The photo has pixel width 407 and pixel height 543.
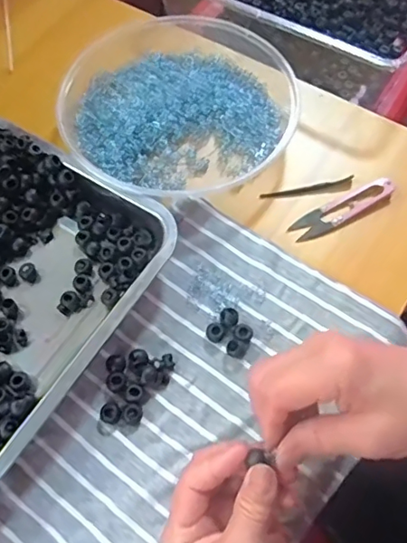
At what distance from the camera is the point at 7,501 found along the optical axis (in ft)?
1.256

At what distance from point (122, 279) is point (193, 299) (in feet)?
0.203

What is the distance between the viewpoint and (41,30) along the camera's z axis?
0.588 m

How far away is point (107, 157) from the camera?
0.489m

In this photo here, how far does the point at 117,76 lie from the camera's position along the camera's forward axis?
542 millimetres

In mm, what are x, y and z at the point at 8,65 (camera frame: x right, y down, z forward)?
(-221, -233, 561)

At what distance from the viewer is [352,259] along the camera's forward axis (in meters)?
0.511

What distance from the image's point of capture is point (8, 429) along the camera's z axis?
38.0 cm

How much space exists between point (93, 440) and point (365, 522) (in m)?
0.214

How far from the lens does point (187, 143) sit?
51.0 cm

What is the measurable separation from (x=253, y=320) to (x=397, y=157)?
8.62 inches

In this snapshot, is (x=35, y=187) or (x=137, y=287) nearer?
(x=137, y=287)

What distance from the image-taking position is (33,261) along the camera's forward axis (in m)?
0.467

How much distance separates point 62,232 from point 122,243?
63 mm

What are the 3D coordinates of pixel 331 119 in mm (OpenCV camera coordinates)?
(128, -154, 538)

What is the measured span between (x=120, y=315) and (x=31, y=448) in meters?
0.118

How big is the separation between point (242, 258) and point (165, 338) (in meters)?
0.097

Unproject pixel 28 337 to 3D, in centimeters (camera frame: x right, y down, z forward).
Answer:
(-14.5, 5.4, 43.3)

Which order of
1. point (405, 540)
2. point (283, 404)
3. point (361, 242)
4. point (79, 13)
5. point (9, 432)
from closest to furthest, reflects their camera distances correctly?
1. point (283, 404)
2. point (9, 432)
3. point (405, 540)
4. point (361, 242)
5. point (79, 13)

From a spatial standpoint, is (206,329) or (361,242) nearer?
(206,329)

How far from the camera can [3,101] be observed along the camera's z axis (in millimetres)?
552

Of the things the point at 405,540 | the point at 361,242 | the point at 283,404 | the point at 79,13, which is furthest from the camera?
the point at 79,13

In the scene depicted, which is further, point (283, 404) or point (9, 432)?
point (9, 432)
